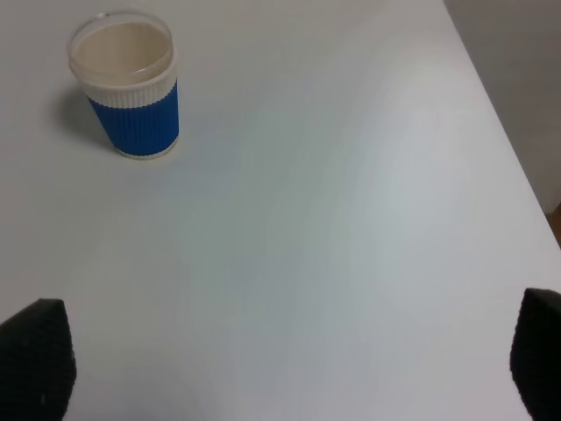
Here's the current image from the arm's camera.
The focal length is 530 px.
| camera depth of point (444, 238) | 431 mm |
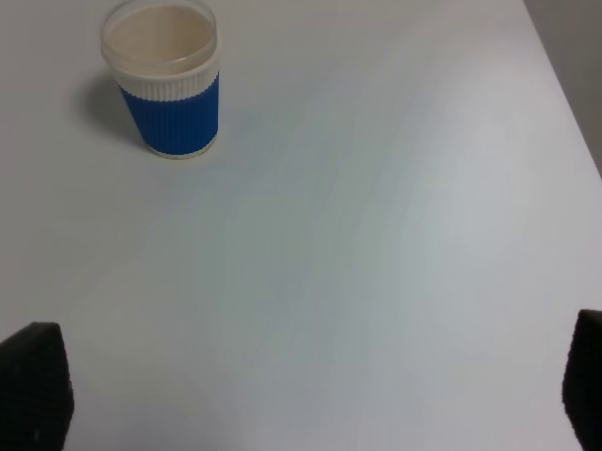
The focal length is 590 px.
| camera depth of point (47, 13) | 560 mm |
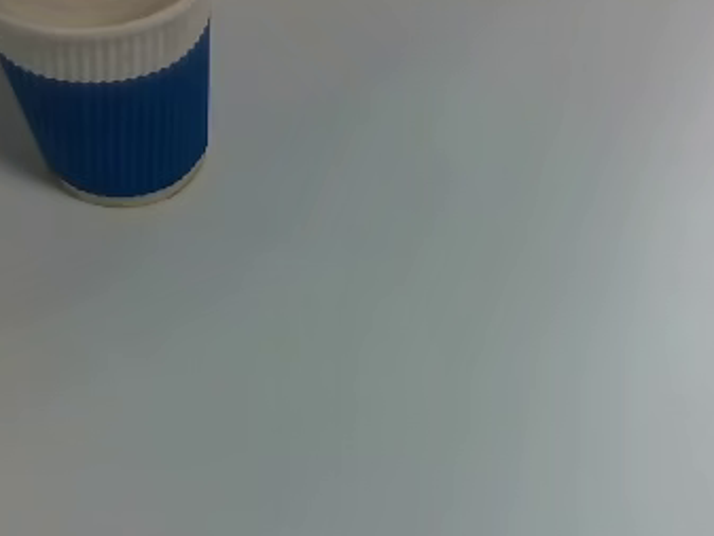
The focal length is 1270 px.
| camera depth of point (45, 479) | 401 mm |
